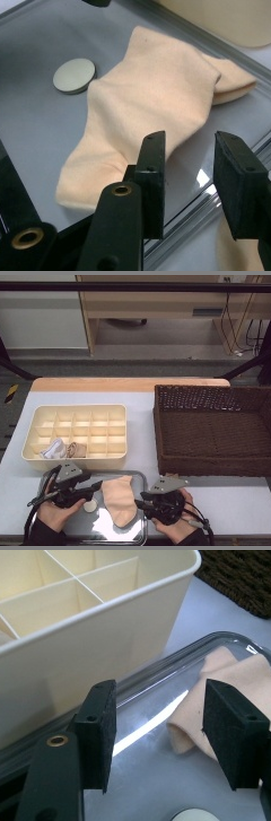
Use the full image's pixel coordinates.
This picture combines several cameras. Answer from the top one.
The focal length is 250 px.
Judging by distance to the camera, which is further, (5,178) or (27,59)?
(27,59)

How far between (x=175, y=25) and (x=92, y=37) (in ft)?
0.26

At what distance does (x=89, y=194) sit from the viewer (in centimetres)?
13.1

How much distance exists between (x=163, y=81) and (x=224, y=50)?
2.70 inches

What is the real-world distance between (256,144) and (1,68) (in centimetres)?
22.9

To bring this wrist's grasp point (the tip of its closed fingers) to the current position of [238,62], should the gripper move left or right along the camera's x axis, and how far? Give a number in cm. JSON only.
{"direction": "right", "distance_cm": 5.1}

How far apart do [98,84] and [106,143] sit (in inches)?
1.57

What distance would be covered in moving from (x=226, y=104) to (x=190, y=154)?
4.4cm

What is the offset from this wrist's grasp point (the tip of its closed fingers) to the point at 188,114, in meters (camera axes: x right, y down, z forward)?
(0.005, -0.018, 0.026)

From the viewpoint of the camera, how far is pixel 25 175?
0.17 metres

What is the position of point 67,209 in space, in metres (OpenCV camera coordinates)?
(-0.039, 0.043, 0.150)

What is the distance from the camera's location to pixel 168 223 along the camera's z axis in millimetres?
128

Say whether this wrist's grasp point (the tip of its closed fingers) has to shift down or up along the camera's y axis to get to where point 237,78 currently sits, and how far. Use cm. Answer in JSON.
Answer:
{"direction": "up", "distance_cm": 4.2}

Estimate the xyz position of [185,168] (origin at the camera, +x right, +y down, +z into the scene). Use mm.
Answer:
(30, 20, 142)

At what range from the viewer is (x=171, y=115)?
0.448ft

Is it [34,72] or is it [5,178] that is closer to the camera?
[5,178]

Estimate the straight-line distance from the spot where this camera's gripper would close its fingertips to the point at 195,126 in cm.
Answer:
2.4

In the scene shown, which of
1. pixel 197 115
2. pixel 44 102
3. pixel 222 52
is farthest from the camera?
pixel 44 102

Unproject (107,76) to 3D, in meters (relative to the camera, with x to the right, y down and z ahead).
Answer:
(-0.018, -0.040, 0.169)

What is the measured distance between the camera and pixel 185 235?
0.403 ft

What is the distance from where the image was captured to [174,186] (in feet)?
0.45

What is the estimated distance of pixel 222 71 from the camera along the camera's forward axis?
14.9 cm

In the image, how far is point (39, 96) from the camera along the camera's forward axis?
20.9cm

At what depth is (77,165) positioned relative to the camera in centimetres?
14.3

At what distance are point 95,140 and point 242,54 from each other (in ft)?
0.40

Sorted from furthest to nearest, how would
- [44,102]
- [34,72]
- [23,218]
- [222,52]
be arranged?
[34,72]
[44,102]
[222,52]
[23,218]
